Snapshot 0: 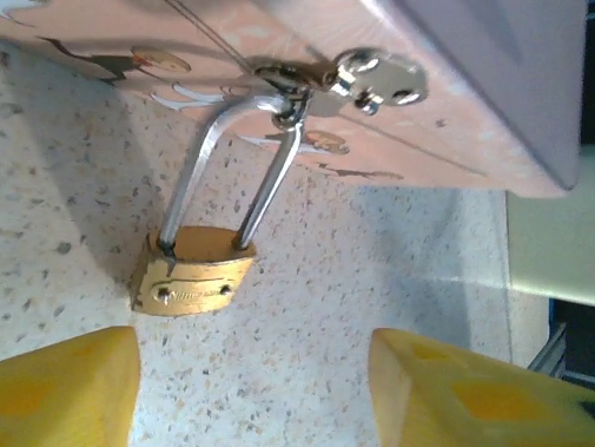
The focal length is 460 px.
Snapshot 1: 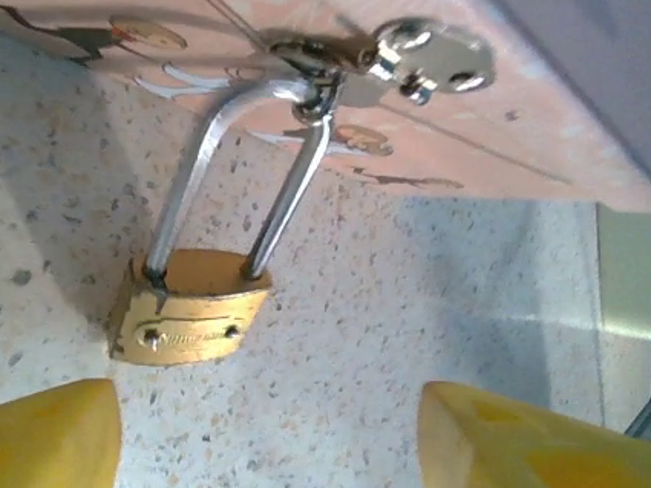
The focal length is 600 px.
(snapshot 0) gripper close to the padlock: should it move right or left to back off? right
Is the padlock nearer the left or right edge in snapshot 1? left
